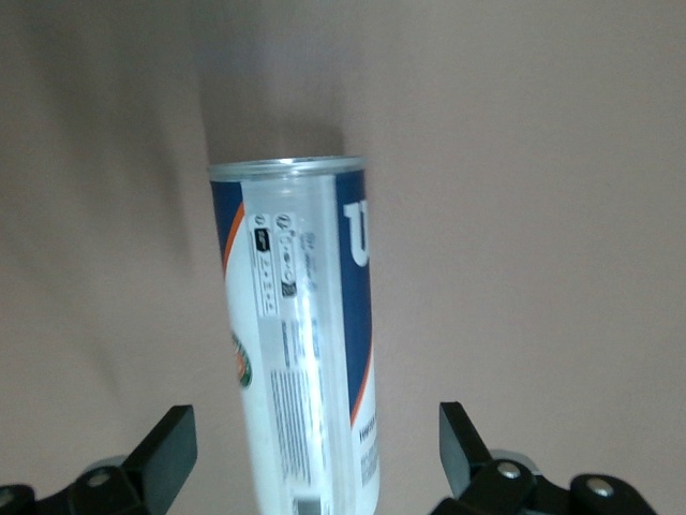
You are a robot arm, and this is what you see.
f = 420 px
(1) Which direction and how far sideways to align the fingertips with the can at (x=292, y=215)? Round it.
Solution: 0.01 m to the left
(2) From the hand camera, give the can at (x=292, y=215)'s vertical offset from the gripper centerline. Round it.
Solution: 0.08 m up
